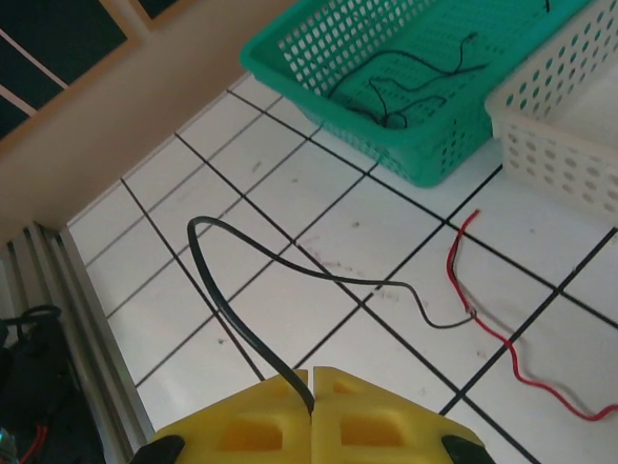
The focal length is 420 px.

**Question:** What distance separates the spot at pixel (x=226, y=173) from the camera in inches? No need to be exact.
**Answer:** approx. 20 inches

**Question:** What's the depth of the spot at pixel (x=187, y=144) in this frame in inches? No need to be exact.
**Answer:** approx. 22 inches

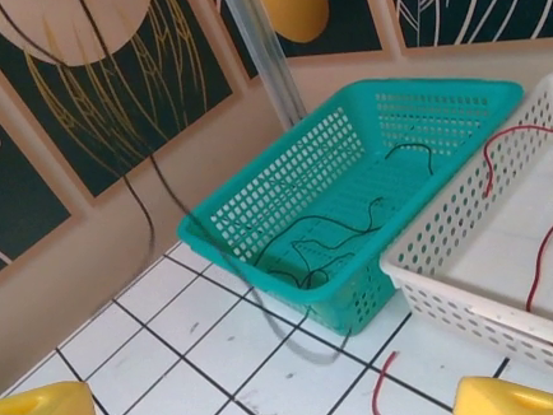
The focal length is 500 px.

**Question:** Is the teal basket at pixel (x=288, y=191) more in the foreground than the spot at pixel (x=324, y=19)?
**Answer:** yes

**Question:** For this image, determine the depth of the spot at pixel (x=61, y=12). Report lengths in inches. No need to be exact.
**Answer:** approx. 27 inches

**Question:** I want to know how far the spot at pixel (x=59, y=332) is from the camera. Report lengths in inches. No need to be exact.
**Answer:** approx. 30 inches

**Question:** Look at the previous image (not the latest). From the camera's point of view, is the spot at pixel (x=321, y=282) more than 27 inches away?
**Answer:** no

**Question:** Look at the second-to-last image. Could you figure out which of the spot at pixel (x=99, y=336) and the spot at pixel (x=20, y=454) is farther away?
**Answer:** the spot at pixel (x=99, y=336)

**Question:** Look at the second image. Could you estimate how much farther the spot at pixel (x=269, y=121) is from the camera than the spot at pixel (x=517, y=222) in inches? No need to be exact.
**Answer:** approx. 17 inches

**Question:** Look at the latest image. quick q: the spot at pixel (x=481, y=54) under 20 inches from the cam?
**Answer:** no

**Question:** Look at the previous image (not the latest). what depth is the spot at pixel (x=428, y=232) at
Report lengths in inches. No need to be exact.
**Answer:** approx. 14 inches

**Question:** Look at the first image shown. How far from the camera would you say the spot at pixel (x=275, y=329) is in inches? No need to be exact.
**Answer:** approx. 14 inches

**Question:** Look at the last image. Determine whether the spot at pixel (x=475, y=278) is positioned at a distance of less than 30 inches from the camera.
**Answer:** yes

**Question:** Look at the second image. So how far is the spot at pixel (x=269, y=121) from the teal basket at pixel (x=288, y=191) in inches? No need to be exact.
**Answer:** approx. 13 inches

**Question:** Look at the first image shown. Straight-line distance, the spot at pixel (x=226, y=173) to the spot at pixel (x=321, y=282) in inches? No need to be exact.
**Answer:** approx. 8 inches

